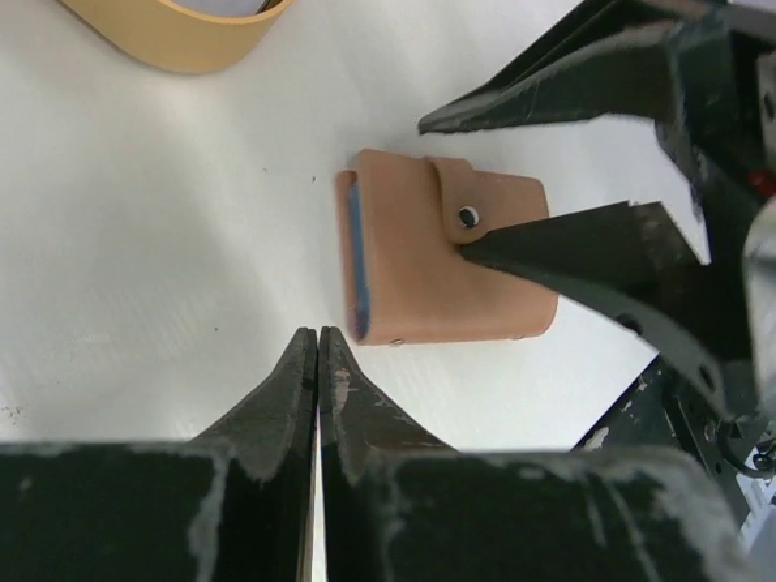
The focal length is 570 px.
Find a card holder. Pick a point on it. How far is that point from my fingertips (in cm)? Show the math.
Where the fingertips would meet: at (318, 341), depth: about 14.9 cm
Card holder: at (419, 204), depth: about 23.7 cm
Forward = object depth - fingertip depth = 23.7 - 14.9 = 8.8 cm
Right of the fingertips: about 4.1 cm
Down from the fingertips: about -4.7 cm
Straight-line distance = sqrt(forward^2 + right^2 + down^2) = sqrt(8.8^2 + 4.1^2 + (-4.7)^2) = 10.8 cm
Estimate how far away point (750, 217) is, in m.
0.136
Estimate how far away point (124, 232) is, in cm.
18.9
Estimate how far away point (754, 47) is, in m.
0.136
